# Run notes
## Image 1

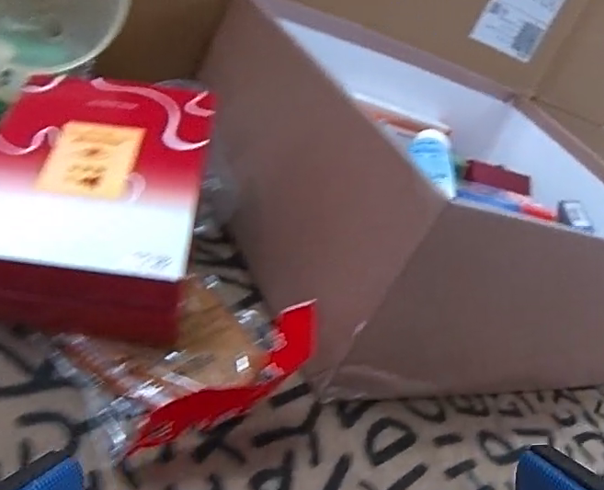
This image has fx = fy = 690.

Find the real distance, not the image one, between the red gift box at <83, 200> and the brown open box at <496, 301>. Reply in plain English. Estimated: 19.7 cm.
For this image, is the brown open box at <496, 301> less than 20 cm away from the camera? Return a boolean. False
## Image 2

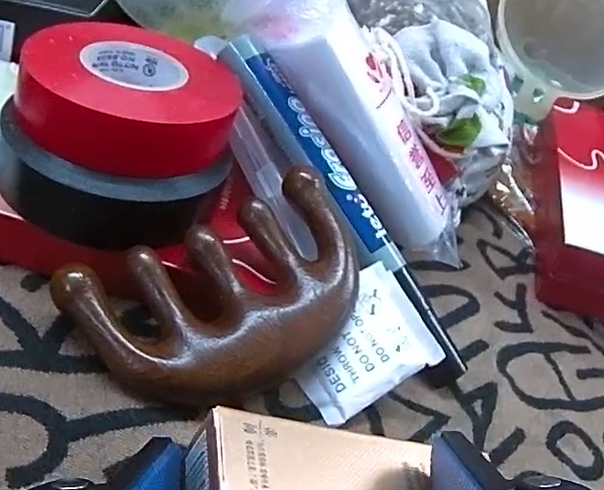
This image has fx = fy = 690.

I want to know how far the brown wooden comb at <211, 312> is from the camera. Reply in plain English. The depth is 20.0 cm.
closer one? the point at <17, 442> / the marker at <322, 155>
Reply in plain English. I'd say the point at <17, 442>.
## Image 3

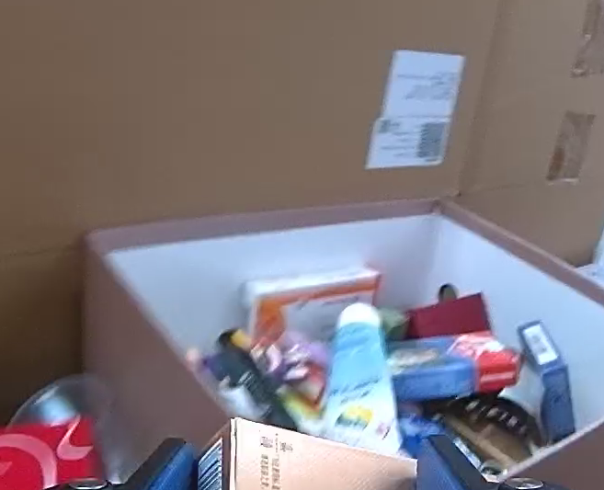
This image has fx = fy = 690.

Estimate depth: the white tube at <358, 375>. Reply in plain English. Approximately 39.1 cm.
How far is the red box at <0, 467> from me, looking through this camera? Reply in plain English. Depth: 27.6 cm.
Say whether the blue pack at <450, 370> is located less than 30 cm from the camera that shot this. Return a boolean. False
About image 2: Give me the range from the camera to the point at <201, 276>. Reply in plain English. Close to 20.0 cm.
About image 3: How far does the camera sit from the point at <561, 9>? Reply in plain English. I'd say 57.0 cm.
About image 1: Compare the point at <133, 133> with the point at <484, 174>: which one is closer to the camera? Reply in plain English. I'd say the point at <133, 133>.
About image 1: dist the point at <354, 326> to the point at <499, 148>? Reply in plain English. The distance is about 38.5 cm.
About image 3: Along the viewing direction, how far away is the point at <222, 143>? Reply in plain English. That's 43.0 cm.
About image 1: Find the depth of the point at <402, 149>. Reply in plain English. Looks like 29.3 cm.
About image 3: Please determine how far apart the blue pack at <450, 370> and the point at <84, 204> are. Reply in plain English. Straight line: 24.2 cm.
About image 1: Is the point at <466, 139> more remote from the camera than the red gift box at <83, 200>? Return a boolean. True
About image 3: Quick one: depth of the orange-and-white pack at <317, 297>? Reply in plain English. It's about 50.3 cm away.
